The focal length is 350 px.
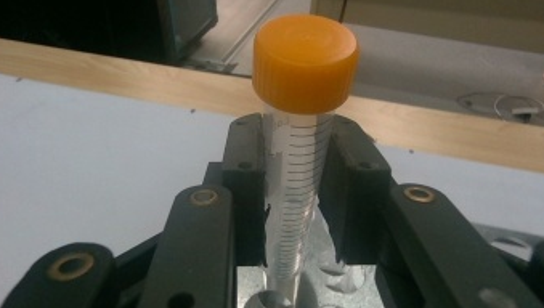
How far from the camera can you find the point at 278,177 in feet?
0.259

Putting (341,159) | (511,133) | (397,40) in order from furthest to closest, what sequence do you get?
1. (397,40)
2. (511,133)
3. (341,159)

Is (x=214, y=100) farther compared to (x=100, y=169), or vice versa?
(x=214, y=100)

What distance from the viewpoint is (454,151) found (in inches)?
12.93

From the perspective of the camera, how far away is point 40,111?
32.3 cm

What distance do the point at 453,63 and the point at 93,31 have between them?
1.745 meters

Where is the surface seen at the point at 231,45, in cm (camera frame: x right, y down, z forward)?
(-22.5, -60.7, 194.0)

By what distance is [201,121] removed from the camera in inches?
12.61

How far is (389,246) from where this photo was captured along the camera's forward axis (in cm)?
7.6

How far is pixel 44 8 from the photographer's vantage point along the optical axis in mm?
1180

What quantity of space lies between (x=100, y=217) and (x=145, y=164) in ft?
0.182

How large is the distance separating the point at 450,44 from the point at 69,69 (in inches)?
84.61

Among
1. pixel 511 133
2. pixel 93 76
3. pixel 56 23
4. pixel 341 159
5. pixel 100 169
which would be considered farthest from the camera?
pixel 56 23

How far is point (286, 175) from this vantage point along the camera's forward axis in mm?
78

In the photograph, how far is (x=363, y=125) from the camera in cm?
35.2

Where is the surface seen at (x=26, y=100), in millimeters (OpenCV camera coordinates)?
(-241, -53, 335)

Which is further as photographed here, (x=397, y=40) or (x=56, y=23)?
(x=397, y=40)

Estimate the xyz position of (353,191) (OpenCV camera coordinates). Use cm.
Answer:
(1.8, 0.8, 7.5)

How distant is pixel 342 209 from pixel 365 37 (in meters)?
2.176

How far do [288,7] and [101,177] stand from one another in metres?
2.420

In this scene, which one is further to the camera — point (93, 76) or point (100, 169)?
point (93, 76)

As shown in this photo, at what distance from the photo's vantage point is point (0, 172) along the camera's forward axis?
26.5cm

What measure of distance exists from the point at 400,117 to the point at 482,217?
0.473ft
